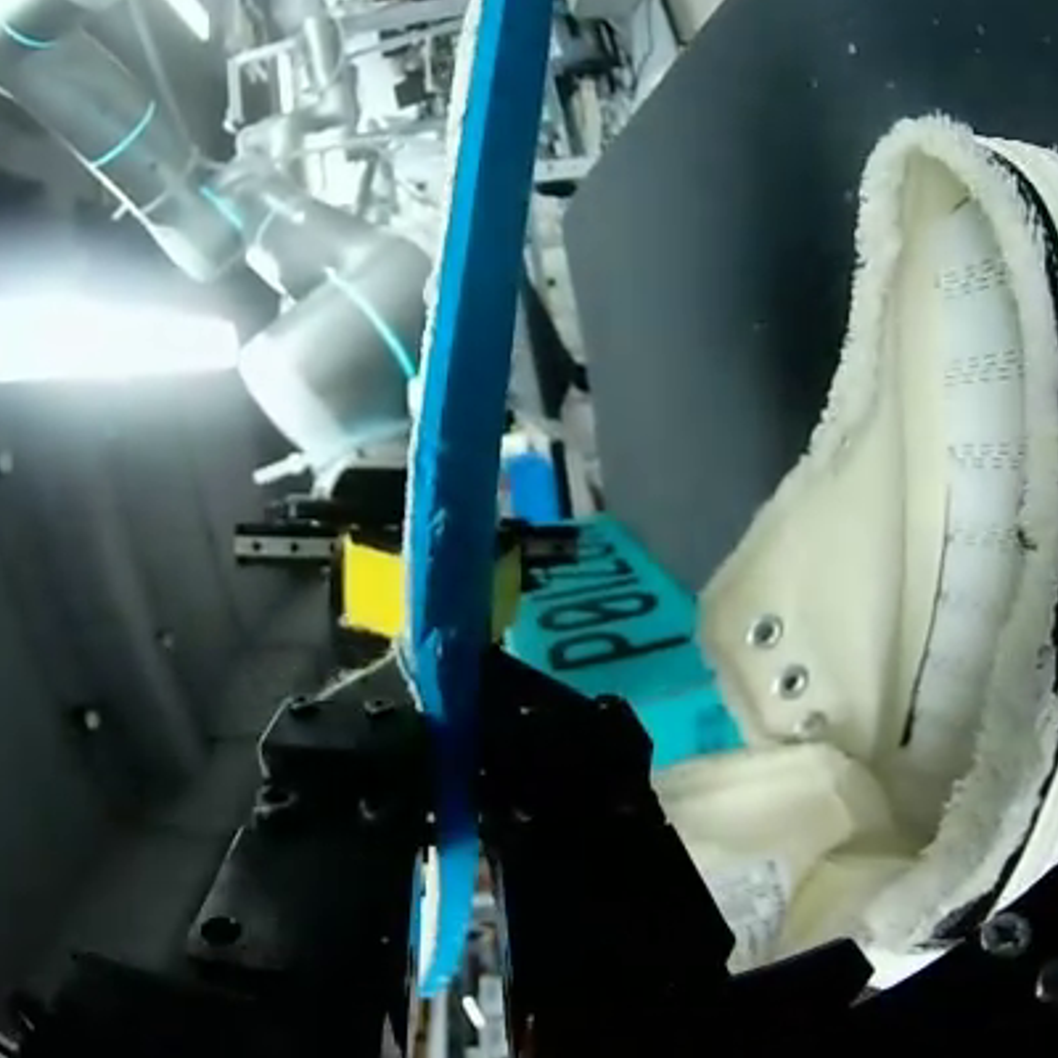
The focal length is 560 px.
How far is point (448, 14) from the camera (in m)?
1.561
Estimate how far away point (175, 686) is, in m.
2.788
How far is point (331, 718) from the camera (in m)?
0.081
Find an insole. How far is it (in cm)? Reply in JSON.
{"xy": [466, 331], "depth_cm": 6.7}
